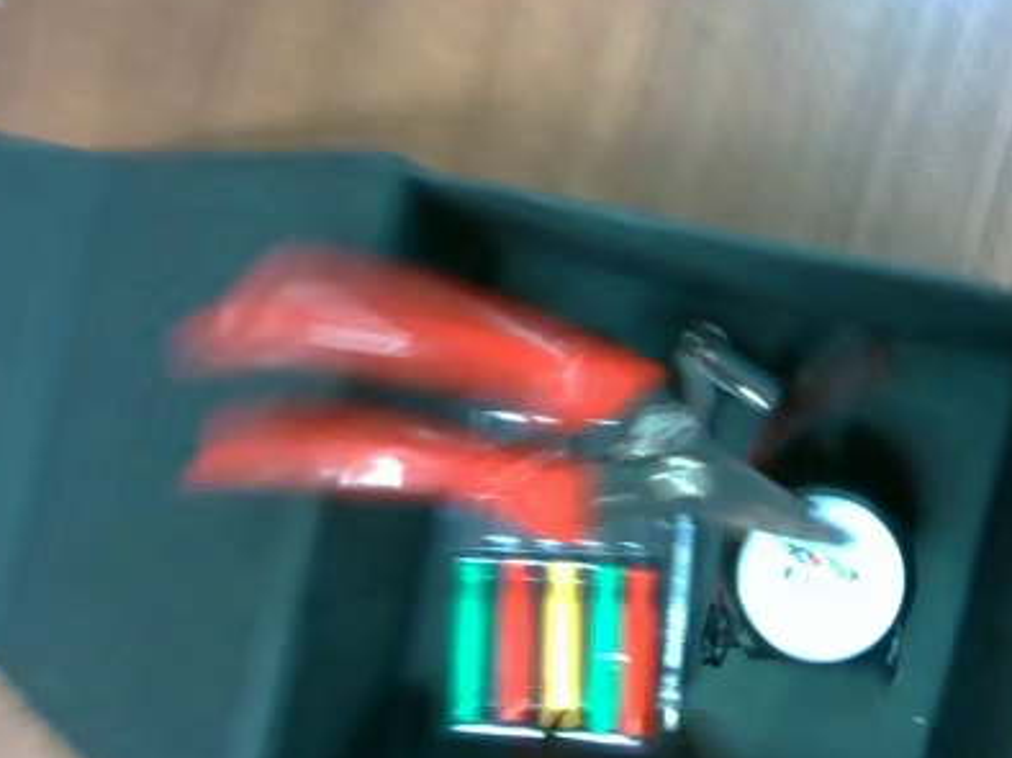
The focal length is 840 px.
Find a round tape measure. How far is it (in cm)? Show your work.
Pixel: (820, 589)
Edges: (759, 631), (887, 529)
Apparent size = sqrt((887 - 759)^2 + (631 - 529)^2) = 164 px
Physical size ≈ 4.6 cm
Distance from the camera = focal length * physical size / apparent size = 840 * 4.6 / 164 = 23.6 cm
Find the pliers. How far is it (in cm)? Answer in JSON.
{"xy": [335, 312], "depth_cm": 16.6}
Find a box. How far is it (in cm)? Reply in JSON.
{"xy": [199, 625], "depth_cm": 23.5}
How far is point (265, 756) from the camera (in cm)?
21.8
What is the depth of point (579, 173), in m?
0.284
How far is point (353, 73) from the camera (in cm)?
29.9
